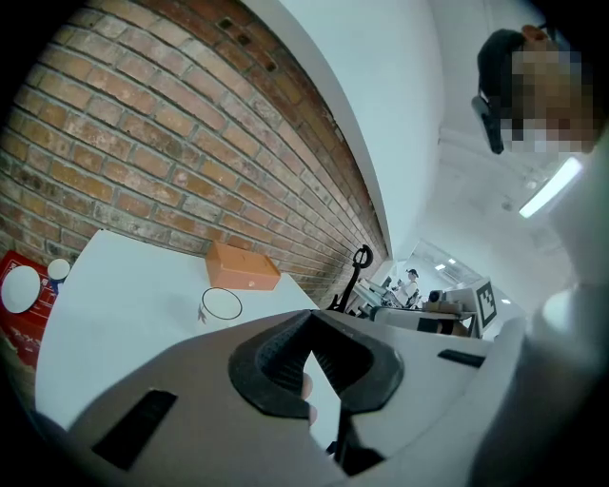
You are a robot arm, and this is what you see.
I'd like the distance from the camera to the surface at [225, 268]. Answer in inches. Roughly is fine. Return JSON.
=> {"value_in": 14}
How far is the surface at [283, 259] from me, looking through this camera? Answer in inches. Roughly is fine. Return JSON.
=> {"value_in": 28}
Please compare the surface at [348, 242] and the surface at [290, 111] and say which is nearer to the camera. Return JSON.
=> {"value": "surface at [290, 111]"}
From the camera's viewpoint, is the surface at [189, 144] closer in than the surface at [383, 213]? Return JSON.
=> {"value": true}
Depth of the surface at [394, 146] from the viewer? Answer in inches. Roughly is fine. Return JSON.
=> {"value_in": 23}
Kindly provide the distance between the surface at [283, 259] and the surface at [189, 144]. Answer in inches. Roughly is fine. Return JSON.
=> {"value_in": 23}
